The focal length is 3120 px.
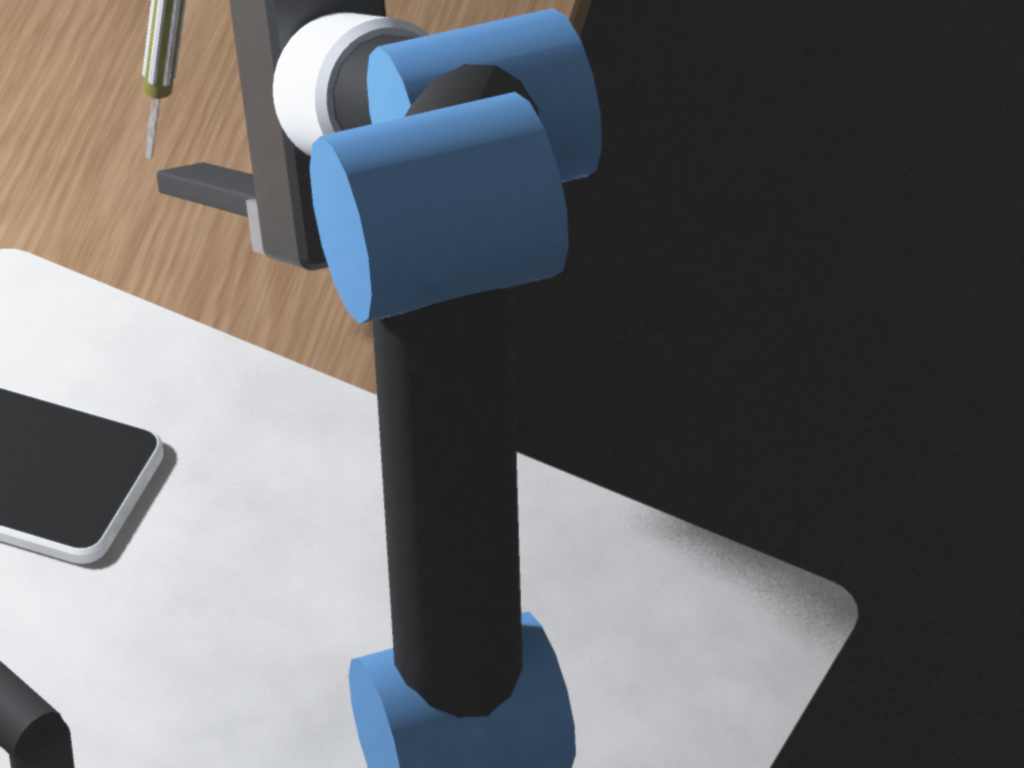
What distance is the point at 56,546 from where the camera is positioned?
1204 millimetres

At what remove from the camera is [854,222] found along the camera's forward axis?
233.5 cm

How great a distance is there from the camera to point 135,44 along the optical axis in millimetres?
1428

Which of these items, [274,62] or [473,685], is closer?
[473,685]

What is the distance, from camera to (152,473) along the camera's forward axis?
123.8 centimetres

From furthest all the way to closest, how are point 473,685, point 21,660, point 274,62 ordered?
point 21,660, point 274,62, point 473,685

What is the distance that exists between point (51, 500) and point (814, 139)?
50.08 inches

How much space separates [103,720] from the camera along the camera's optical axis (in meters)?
1.155

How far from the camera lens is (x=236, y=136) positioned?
1.386 meters

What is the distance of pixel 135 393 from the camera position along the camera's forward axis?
50.08 inches

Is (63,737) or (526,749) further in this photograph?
(526,749)

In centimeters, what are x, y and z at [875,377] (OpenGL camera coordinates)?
(25.9, 0.5, -222.2)

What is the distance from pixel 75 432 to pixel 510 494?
33.8cm

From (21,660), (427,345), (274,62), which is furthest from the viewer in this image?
(21,660)

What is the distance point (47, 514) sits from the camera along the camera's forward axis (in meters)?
1.214

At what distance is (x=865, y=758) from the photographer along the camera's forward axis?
6.508 ft

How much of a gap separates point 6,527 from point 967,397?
1.129 meters

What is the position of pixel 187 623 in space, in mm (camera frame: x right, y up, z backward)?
(-123, -91, -1188)

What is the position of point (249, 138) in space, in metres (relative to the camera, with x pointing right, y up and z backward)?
(-0.094, 0.088, -1.115)

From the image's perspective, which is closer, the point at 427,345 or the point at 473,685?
the point at 427,345

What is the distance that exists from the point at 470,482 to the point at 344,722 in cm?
24.4

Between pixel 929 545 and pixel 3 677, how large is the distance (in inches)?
50.11

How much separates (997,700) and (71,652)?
3.200ft
